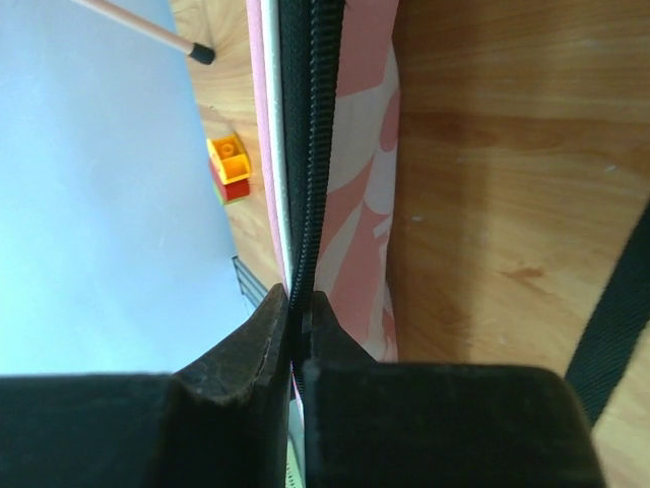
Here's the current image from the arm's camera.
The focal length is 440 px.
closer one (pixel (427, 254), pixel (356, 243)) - Pixel (356, 243)
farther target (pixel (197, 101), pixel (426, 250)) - Pixel (197, 101)
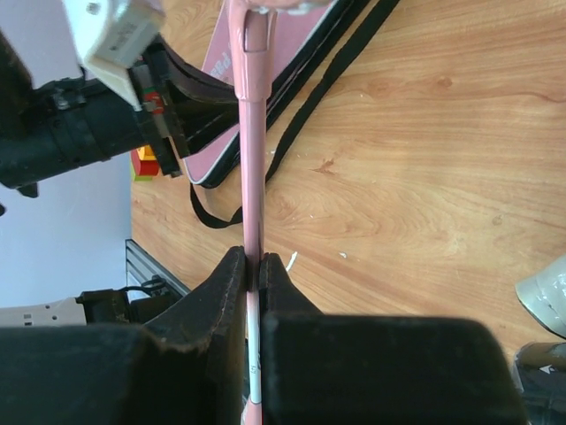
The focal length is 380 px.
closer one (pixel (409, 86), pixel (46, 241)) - Pixel (409, 86)
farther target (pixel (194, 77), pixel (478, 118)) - Pixel (194, 77)
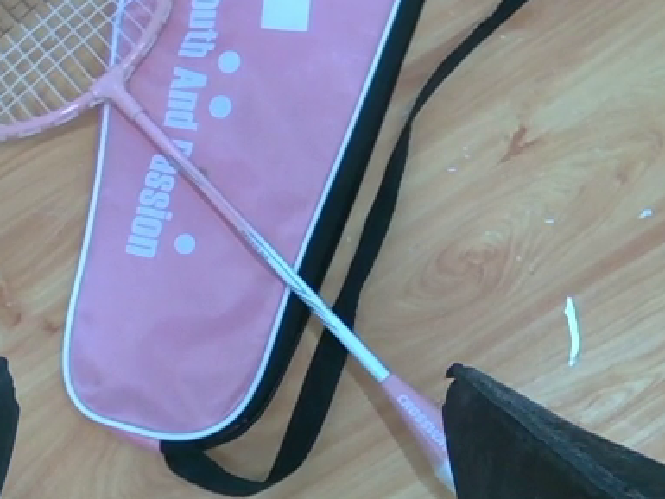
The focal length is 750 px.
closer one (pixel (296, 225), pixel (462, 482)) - Pixel (462, 482)
